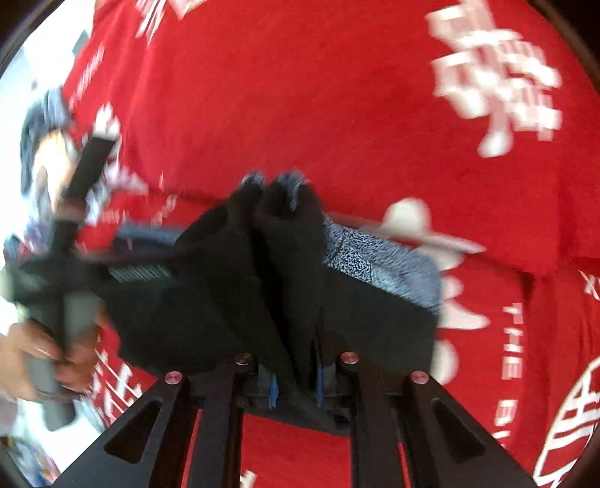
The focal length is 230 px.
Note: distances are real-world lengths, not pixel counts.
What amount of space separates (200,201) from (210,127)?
0.137 meters

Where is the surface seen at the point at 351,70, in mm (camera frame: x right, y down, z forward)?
(62, -205, 189)

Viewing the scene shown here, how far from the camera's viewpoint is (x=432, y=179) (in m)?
0.222

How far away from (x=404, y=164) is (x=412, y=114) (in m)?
0.061

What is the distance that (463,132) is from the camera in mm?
180

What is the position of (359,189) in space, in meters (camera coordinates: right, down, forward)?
(0.079, -0.081, 0.266)

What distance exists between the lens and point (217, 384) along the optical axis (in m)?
0.068

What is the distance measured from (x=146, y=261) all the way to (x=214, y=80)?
27.2cm

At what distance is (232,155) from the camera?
1.039ft

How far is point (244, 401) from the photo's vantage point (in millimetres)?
68

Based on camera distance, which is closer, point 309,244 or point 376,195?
point 309,244

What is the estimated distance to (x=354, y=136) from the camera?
23.5cm

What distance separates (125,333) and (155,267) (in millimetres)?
83

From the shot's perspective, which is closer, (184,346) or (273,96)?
(184,346)

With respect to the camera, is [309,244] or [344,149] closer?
[309,244]

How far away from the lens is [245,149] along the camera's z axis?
0.303 m

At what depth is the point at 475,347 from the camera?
17.5cm
